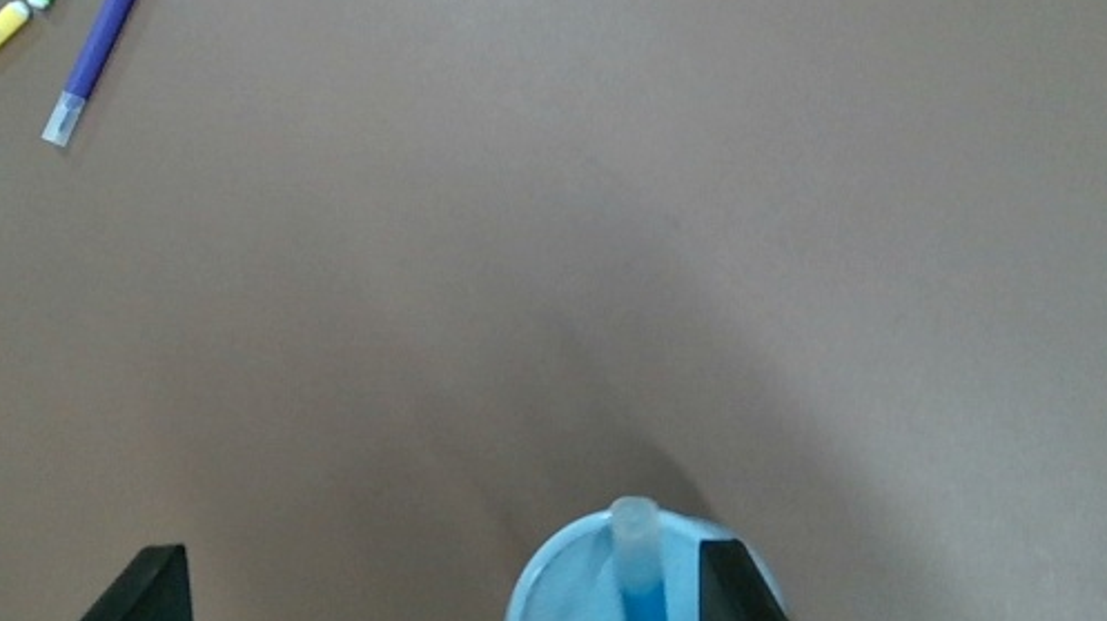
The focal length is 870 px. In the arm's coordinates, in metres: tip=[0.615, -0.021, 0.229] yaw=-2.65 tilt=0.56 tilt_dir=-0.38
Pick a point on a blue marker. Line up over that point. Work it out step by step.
Blue marker: pixel (642, 617)
Spot straight below the gripper: (617, 535)
Error right in the image ~ -0.003 m
Error up in the image ~ -0.028 m
Image right, in the arm's axes = (cos(yaw), sin(yaw)) = (cos(-2.65), sin(-2.65)) = (-0.882, -0.472)
Image up, in the arm's axes = (-sin(yaw), cos(yaw)) = (0.472, -0.882)
Move = error right * image right + error up * image up = -0.003 * (-0.882, -0.472) + (-0.028) * (0.472, -0.882) = (-0.011, 0.026) m
Goal = tip + move = (0.615, -0.021) + (-0.011, 0.026) = (0.604, 0.005) m
Distance to move = sqrt((-0.011)**2 + 0.026**2) = 0.028 m
Lined up to begin with (within 0.02 m)? 0.028 >= 0.02, so no
